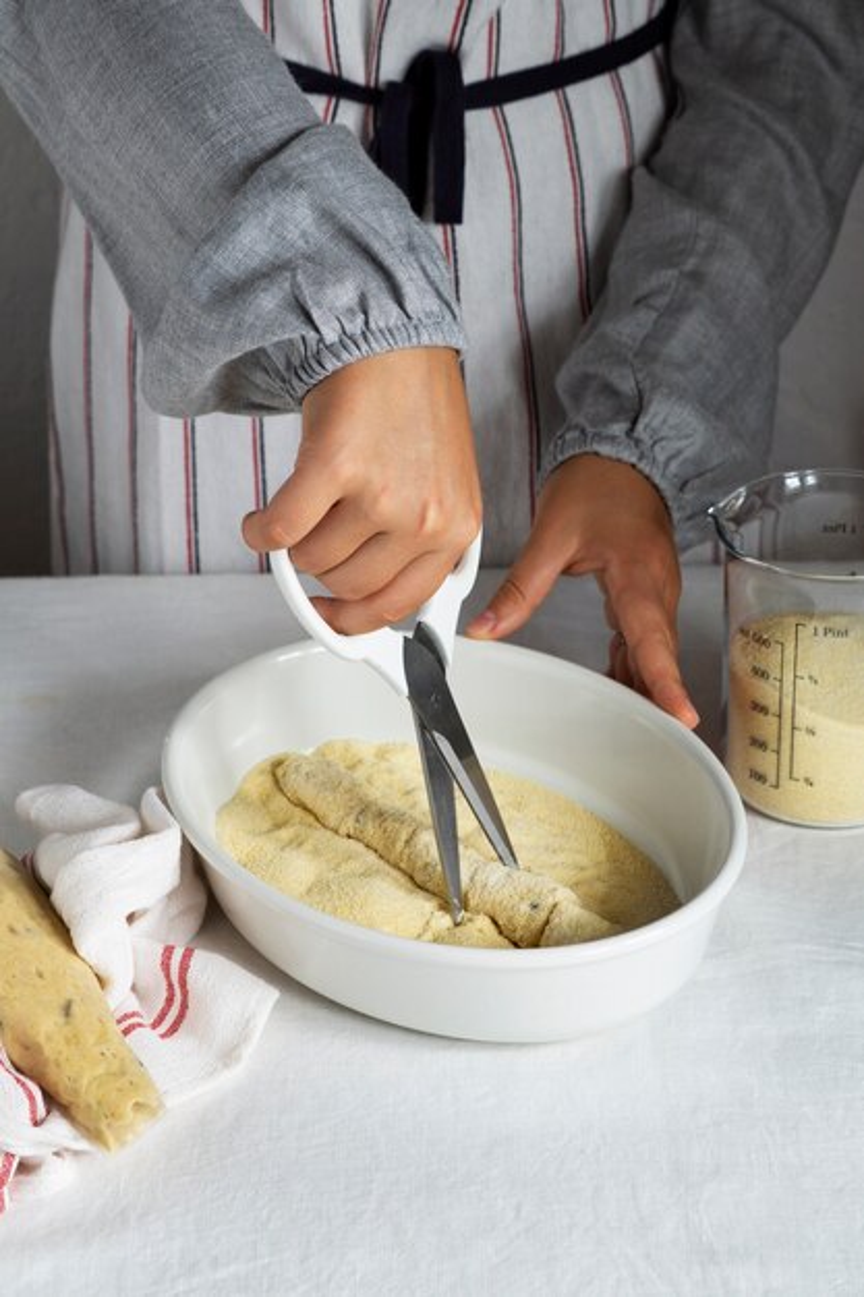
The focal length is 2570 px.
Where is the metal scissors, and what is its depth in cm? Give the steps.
Position in the image: (427, 705)
Endpoints: (286, 552), (510, 867)
Size in the image = √((510 − 286)² + (867 − 552)²) = 387 px
True size ≈ 17.8 cm
Distance = focal length × true size ÷ size in the image = 2570 × 17.8 ÷ 387 = 118.2 cm
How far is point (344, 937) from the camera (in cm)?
108.1
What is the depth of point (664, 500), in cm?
143.8
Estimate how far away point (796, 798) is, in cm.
125.2
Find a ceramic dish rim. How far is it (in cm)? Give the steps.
Position in the image: (456, 952)
Endpoints: (166, 798), (738, 873)
Size in the image = √((738 − 166)² + (873 − 798)²) = 577 px
True size ≈ 24.2 cm
Distance = focal length × true size ÷ size in the image = 2570 × 24.2 ÷ 577 = 107.8 cm
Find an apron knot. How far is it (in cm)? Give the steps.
Position in the image: (425, 133)
Endpoints: (421, 50), (438, 222)
Size in the image = √((438 − 421)² + (222 − 50)²) = 173 px
True size ≈ 10.0 cm
Distance = focal length × true size ÷ size in the image = 2570 × 10.0 ÷ 173 = 148.6 cm
